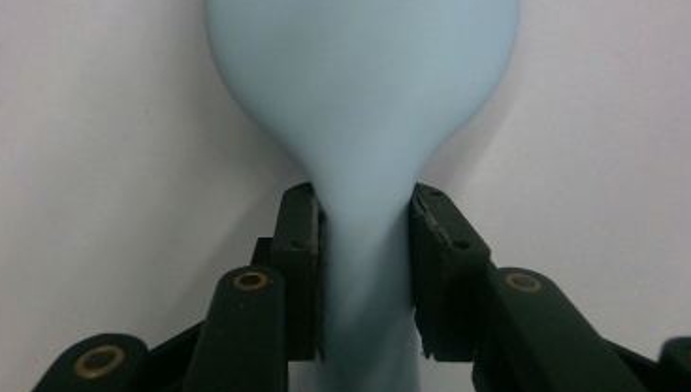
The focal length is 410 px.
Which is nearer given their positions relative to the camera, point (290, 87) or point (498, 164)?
point (290, 87)

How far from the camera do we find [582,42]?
0.126 m

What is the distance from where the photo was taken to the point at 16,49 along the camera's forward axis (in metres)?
0.126

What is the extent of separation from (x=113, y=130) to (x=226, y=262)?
55 mm

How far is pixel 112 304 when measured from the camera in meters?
0.119

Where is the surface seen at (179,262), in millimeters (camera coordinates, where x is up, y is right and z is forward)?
(-20, -50, 120)

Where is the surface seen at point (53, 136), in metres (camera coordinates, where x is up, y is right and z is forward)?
(0.019, -0.092, 0.123)

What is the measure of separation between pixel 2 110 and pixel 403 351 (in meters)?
0.141

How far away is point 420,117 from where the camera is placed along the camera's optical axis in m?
0.081

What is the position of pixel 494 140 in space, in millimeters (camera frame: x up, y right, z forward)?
(17, 44, 124)

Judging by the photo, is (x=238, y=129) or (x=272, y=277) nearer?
(x=272, y=277)

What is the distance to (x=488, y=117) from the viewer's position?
124mm

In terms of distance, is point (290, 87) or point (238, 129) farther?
point (238, 129)

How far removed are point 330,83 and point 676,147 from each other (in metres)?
0.110

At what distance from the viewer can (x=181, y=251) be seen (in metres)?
0.120

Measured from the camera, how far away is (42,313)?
119 mm

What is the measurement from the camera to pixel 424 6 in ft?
0.247

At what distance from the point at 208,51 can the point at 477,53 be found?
0.278 feet

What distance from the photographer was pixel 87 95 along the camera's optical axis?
4.90 inches

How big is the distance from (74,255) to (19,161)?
1.39 inches

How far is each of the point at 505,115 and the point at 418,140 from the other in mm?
55
